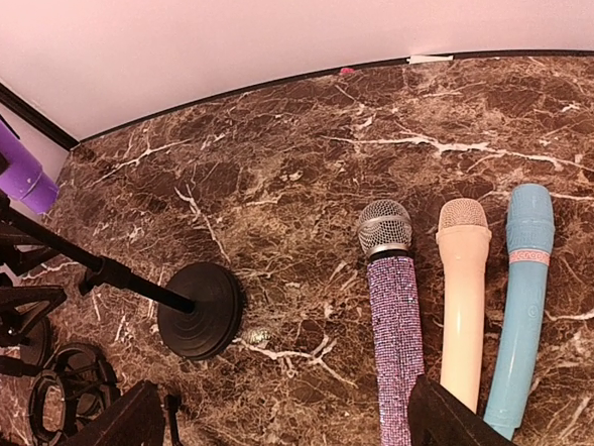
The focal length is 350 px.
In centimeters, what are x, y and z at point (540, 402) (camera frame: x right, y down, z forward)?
(20.3, 14.7, 21.1)

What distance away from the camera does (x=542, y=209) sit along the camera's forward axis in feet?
0.780

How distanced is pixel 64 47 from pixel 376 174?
587 millimetres

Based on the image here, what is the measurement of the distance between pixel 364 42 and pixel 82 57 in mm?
495

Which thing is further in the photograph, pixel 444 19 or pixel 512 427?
pixel 444 19

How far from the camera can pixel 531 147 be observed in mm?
303

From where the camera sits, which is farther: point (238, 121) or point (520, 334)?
point (238, 121)

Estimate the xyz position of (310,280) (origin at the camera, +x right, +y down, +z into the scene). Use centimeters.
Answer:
(1.3, 5.7, 34.3)

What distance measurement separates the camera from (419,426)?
0.090m

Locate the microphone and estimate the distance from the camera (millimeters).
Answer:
[7,160], 152 millimeters

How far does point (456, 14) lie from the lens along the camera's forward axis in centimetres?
35.8

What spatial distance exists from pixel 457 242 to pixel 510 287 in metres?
0.060

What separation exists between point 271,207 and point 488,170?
24.4cm

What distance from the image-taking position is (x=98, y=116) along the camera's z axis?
666mm

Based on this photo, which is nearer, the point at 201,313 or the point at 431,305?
the point at 431,305

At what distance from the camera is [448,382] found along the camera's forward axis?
0.755 ft

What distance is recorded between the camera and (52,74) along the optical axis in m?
0.539

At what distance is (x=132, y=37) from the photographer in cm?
46.2
